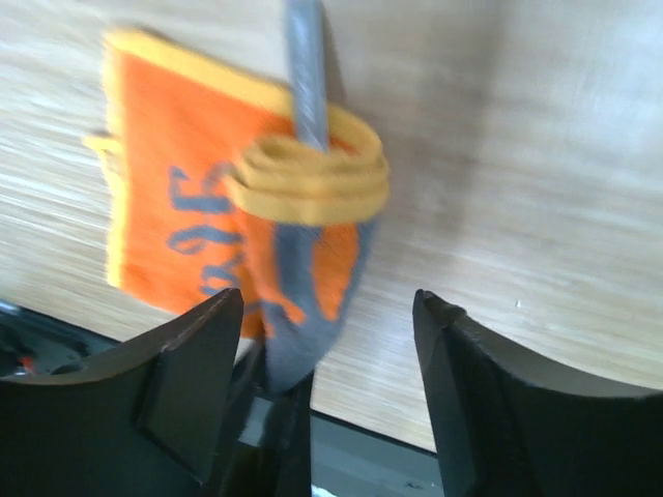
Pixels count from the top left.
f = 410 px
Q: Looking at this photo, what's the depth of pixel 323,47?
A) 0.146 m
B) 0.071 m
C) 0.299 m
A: A
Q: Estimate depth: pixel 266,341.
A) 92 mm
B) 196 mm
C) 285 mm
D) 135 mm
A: B
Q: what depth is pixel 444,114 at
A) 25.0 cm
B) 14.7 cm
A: B
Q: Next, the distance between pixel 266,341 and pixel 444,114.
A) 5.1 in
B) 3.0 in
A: A
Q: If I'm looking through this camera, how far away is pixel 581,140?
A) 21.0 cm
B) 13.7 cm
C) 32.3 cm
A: B
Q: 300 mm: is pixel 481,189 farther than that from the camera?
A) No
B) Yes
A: A
